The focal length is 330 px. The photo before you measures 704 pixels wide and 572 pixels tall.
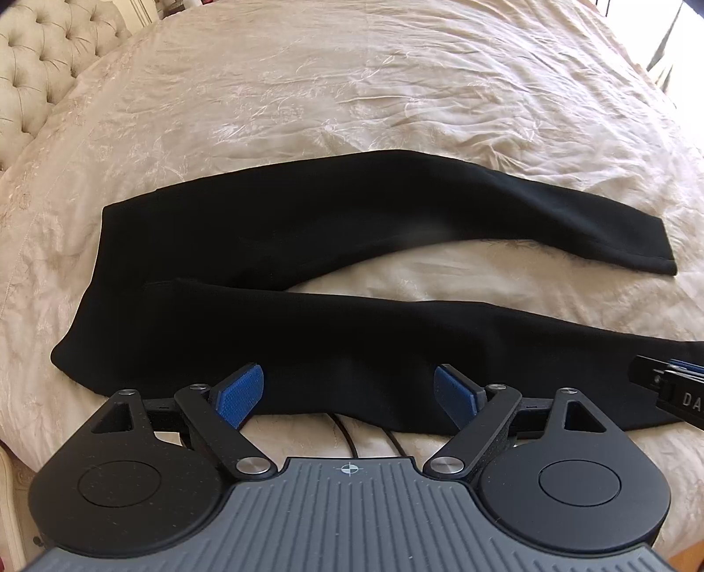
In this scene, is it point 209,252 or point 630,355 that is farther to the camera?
point 209,252

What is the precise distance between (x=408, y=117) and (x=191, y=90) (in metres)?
0.424

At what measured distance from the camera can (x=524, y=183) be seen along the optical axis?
0.293 meters

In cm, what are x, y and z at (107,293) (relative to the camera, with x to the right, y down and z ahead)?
(-29.7, 0.9, 29.0)

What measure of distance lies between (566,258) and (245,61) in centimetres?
61.8

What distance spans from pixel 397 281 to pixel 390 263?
22 millimetres

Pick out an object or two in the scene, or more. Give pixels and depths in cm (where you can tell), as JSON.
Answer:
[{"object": "cream bedspread", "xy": [352, 97], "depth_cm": 37.7}, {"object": "tufted headboard", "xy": [39, 74]}]

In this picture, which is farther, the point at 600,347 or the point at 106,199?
the point at 106,199

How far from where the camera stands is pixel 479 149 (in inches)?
12.47

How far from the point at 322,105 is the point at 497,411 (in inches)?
16.13

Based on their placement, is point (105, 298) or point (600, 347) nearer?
point (600, 347)

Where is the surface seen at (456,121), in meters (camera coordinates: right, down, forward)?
(0.112, -0.197, 0.341)

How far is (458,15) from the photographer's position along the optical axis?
508 millimetres

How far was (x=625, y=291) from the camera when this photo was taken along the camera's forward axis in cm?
23.6

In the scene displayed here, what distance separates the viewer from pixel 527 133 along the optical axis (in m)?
0.325

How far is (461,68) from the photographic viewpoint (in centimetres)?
39.1

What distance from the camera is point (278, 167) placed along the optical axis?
33.0cm

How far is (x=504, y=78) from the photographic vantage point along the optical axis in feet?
1.239
